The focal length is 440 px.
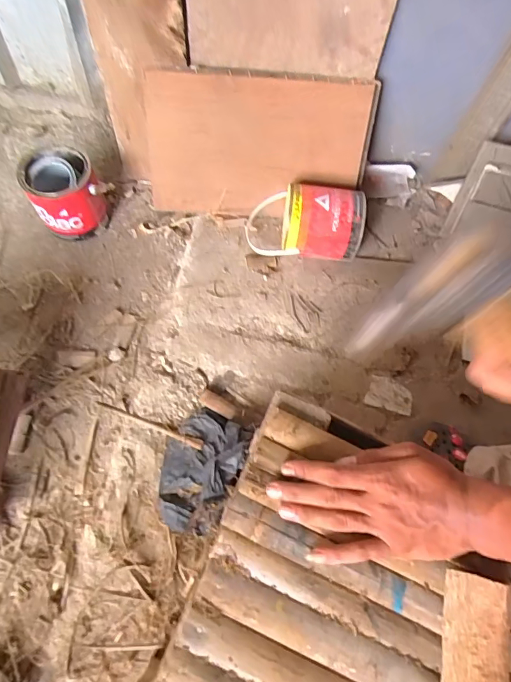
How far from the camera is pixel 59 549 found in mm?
788

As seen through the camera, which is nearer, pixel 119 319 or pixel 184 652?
pixel 184 652

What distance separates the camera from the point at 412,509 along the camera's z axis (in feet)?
1.180

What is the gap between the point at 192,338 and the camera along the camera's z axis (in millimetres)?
936

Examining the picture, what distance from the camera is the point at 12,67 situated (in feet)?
3.841

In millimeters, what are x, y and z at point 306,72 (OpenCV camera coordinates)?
(103, -544, 904)

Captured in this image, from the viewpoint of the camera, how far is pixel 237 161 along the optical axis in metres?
0.979

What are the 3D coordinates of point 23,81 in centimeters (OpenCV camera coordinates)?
(-62.5, -69.9, 120.1)

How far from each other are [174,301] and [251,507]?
656mm

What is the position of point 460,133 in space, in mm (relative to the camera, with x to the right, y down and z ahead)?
(460, -466, 999)

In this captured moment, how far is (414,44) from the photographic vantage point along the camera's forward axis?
891 mm

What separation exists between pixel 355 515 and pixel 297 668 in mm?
122

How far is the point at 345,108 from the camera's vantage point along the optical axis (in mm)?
931

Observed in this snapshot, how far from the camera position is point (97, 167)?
1185 mm

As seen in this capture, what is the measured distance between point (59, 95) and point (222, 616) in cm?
132.3

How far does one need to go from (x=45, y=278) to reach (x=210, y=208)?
40.2cm

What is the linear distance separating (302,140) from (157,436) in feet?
2.278

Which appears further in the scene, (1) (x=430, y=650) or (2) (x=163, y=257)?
(2) (x=163, y=257)

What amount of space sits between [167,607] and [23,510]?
12.47 inches

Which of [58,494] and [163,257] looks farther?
[163,257]

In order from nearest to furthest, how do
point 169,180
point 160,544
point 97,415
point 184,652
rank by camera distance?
point 184,652
point 160,544
point 97,415
point 169,180

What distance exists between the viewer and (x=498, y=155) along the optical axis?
0.934 meters

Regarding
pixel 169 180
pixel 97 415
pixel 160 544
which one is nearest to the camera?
pixel 160 544
